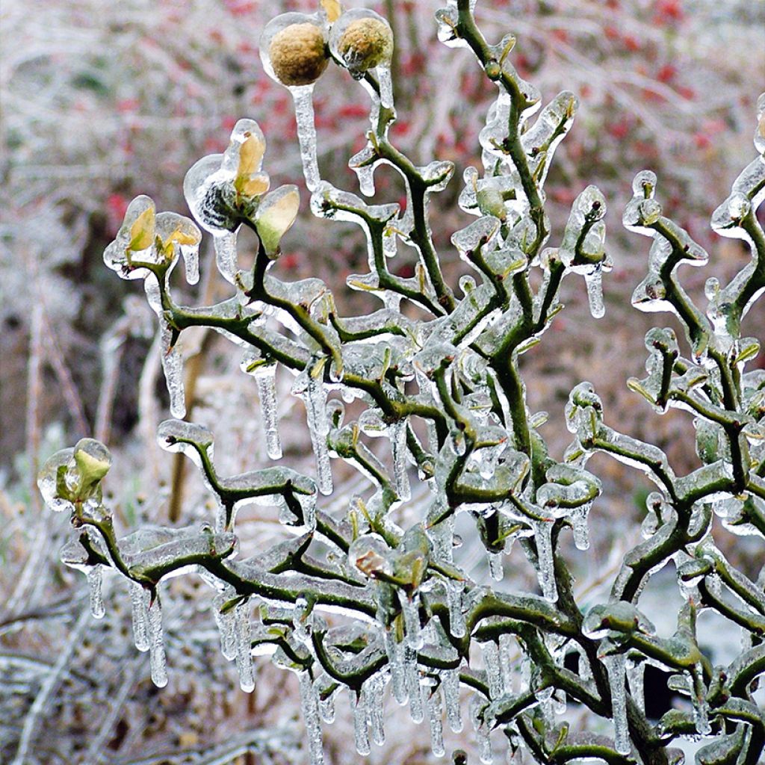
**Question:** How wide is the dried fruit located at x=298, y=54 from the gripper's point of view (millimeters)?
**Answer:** Roughly 31mm.

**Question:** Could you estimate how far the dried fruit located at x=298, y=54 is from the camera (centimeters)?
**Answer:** Roughly 74.2cm.

